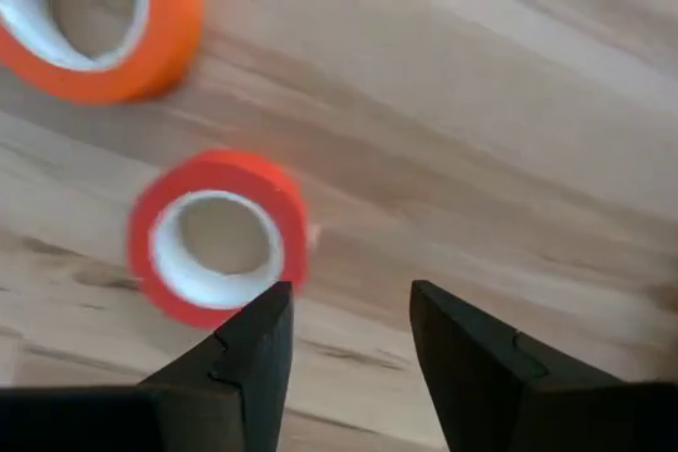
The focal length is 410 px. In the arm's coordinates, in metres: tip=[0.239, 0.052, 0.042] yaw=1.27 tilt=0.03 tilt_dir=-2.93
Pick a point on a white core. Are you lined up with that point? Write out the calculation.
White core: pixel (25, 20)
Where the gripper would land: (347, 225)
Gap right in the picture ~ -0.097 m
Gap up in the picture ~ 0.072 m
Picture right, in the arm's axes = (cos(yaw), sin(yaw)) = (cos(1.27), sin(1.27)) = (0.296, 0.955)
Picture up, in the arm's axes = (-sin(yaw), cos(yaw)) = (-0.955, 0.296)
Move = gap right * picture right + gap up * picture up = -0.097 * (0.296, 0.955) + 0.072 * (-0.955, 0.296) = (-0.097, -0.071) m
Target = tip + move = (0.239, 0.052) + (-0.097, -0.071) = (0.142, -0.019) m
Distance to move = sqrt((-0.097)**2 + (-0.071)**2) = 0.120 m
Lined up (within 0.02 m)? 0.120 >= 0.02, so no
